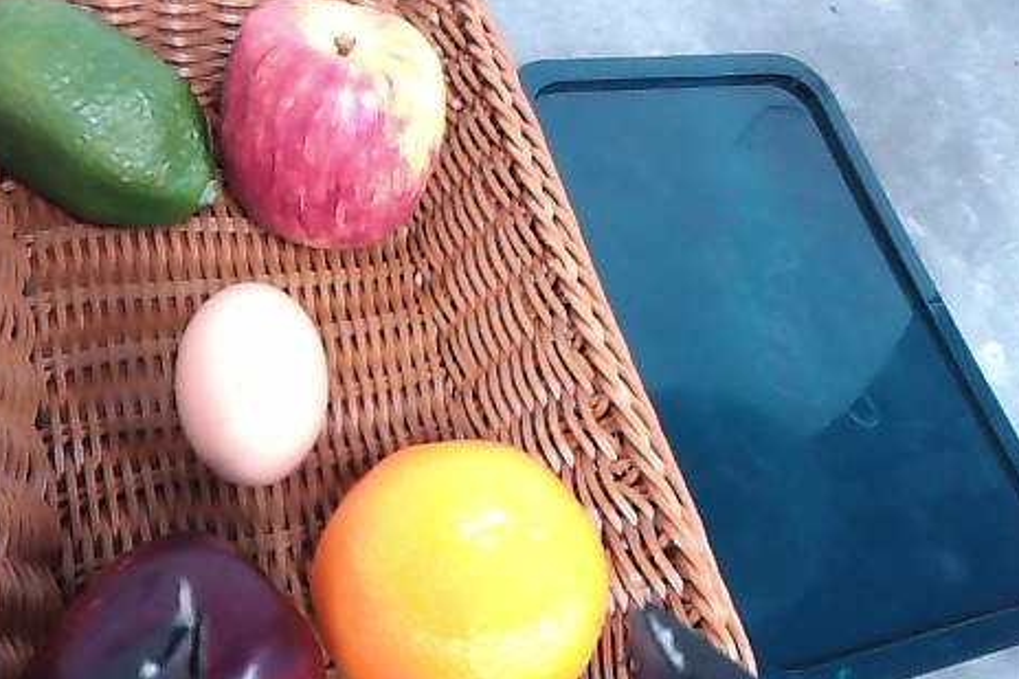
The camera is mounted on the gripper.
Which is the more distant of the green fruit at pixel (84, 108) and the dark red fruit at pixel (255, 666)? The green fruit.
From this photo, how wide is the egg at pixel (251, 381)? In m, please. About 0.042 m.
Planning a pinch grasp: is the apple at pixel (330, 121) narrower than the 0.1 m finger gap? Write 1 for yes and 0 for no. 1
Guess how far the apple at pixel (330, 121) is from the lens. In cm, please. About 28.8 cm.
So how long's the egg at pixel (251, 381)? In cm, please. About 5.9 cm.
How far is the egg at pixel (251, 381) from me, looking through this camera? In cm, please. About 27.1 cm.
